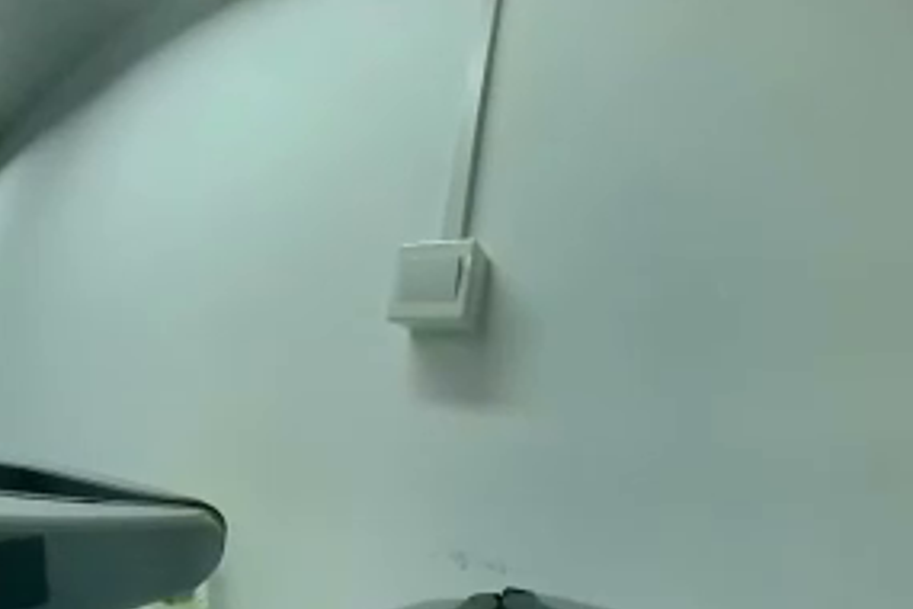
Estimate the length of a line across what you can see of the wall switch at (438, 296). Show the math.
True size ~ 9.0 cm
Endpoints: (438, 241), (438, 331)
Size in pixels = 331 - 241 = 90 px
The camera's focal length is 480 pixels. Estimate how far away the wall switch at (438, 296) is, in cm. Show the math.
Depth = focal length * true size / size in pixels = 480 * 9.0 / 90 = 48.0 cm
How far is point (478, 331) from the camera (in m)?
0.485
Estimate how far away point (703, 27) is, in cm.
50.1
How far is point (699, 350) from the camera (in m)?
0.409
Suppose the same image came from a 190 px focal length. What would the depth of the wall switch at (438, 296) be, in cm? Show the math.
Depth = focal length * true size / size in pixels = 190 * 9.0 / 90 = 19.0 cm
